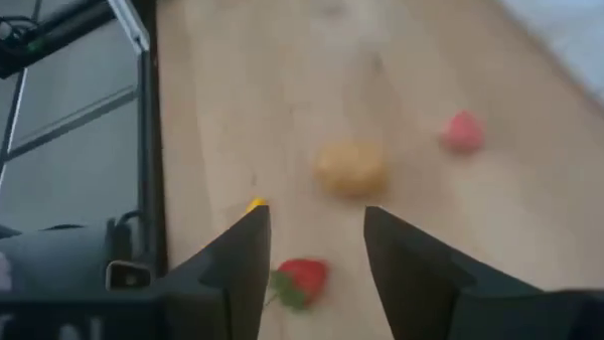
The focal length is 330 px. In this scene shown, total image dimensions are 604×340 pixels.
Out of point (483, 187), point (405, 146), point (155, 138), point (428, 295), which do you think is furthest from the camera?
point (155, 138)

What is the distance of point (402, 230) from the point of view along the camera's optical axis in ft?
0.277

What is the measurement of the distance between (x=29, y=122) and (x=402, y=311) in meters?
2.398

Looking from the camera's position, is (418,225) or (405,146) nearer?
(418,225)

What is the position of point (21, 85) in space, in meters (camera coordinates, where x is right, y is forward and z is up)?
(-1.885, 2.108, 0.572)

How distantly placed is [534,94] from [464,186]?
91mm

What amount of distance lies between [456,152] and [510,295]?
0.217 metres

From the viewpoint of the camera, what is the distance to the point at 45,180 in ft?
4.989

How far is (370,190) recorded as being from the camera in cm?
25.1

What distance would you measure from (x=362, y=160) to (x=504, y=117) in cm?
11.9

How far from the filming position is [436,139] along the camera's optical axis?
0.257 metres

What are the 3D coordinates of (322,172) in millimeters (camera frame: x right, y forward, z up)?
(15, 235, -2)

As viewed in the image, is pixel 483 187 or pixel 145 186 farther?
pixel 145 186

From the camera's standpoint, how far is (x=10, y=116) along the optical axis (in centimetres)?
196.8

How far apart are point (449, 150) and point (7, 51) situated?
63.6 centimetres

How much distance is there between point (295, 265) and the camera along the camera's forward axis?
226 mm

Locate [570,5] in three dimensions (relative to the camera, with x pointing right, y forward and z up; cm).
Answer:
(20.7, 25.4, 12.7)

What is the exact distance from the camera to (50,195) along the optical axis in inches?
57.18

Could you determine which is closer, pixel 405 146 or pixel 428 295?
pixel 428 295

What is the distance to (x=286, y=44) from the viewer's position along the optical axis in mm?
343

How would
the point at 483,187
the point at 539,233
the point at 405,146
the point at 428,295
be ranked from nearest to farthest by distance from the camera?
the point at 428,295 → the point at 539,233 → the point at 483,187 → the point at 405,146

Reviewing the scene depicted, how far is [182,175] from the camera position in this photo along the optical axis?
31.6 cm

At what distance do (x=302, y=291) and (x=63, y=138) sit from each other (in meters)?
1.879
